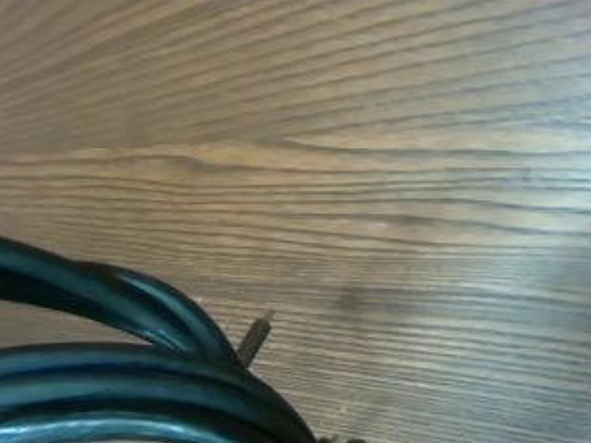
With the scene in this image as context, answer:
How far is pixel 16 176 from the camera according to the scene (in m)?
0.414

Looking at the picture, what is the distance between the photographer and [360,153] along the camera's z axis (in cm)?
29.8

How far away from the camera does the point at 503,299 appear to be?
26.7cm

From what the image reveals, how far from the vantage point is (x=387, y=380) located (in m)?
0.294

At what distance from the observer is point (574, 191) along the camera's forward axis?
0.829ft

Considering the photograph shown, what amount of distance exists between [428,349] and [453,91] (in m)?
0.117

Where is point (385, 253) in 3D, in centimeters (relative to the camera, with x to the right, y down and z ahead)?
(4.3, 1.5, 29.3)

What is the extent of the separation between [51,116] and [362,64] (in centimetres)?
20.9

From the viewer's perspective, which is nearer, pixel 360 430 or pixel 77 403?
pixel 77 403

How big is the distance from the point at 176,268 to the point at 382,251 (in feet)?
0.404

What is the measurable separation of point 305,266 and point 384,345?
0.055 meters

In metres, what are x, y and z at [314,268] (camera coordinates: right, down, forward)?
(0.010, 0.024, 0.311)

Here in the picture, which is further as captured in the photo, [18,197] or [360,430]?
[18,197]

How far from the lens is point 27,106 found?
40.7 cm

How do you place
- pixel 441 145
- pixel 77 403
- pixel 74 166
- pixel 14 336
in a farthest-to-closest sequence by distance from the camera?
pixel 14 336
pixel 74 166
pixel 441 145
pixel 77 403

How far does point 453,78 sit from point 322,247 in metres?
0.101

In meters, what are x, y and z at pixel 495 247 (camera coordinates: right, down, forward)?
(0.088, 0.011, 0.268)

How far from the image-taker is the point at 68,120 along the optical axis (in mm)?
390

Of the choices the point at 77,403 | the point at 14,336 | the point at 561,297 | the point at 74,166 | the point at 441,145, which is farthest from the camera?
the point at 14,336

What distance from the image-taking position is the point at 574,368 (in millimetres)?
253

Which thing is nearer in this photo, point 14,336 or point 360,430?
point 360,430

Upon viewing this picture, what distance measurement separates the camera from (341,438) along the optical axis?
0.306 meters
